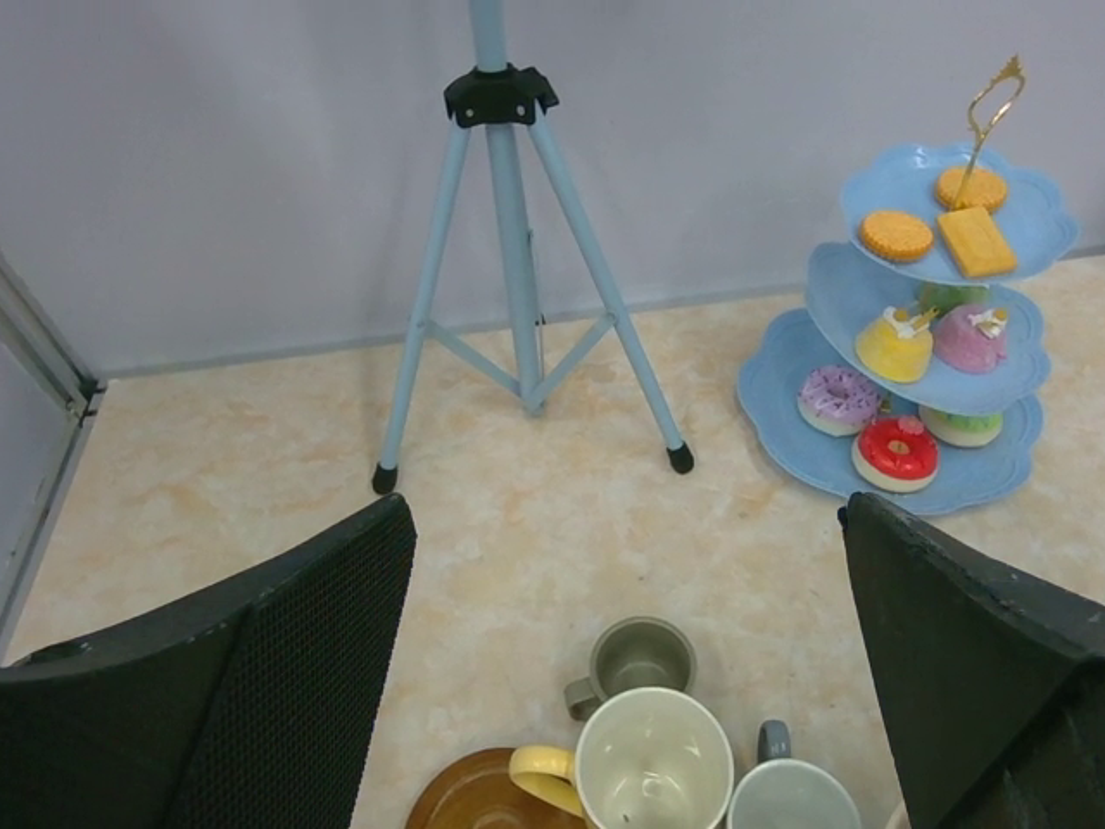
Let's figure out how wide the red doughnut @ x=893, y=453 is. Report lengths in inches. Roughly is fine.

3 inches

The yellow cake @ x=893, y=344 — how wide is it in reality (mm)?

52 millimeters

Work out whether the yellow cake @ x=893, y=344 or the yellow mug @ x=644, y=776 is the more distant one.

the yellow cake

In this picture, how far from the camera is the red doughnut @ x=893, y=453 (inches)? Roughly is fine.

24 inches

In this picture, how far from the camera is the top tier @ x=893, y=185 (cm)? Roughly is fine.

54 centimeters

